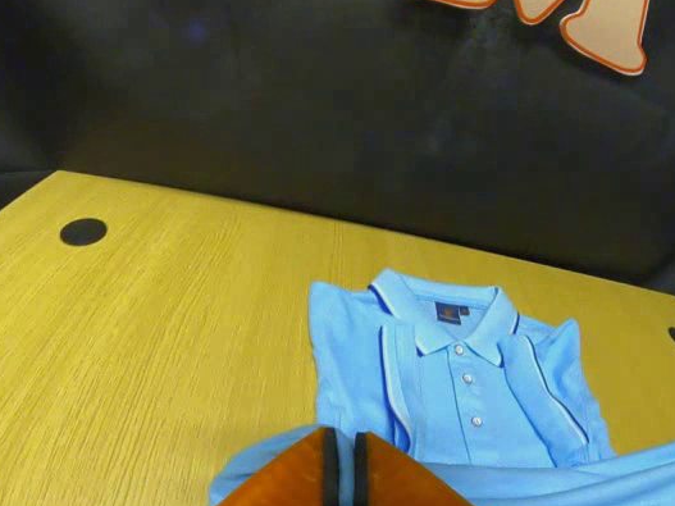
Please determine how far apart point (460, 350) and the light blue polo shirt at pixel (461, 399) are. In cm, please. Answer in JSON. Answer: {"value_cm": 5.8}
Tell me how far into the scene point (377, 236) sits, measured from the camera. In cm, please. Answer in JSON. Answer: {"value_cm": 49.0}
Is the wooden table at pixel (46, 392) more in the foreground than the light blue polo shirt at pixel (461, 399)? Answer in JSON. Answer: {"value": true}
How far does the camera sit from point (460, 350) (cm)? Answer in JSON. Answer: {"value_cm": 34.2}
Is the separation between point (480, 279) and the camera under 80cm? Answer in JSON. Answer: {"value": true}
